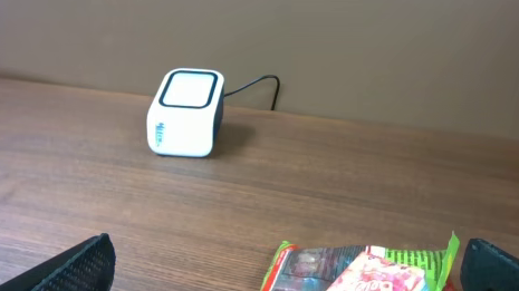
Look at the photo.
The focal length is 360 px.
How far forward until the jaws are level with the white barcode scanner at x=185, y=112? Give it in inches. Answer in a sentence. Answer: Only counting the approach direction, the white barcode scanner at x=185, y=112 is forward of the fingertip plane by 14.5 in.
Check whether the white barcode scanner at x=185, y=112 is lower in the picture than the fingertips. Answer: No.
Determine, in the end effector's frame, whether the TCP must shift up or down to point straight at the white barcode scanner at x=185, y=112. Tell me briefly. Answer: You'd move down.
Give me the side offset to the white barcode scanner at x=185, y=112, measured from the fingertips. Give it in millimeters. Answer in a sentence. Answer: For the fingers to line up with the white barcode scanner at x=185, y=112, the hand should shift 138 mm left.
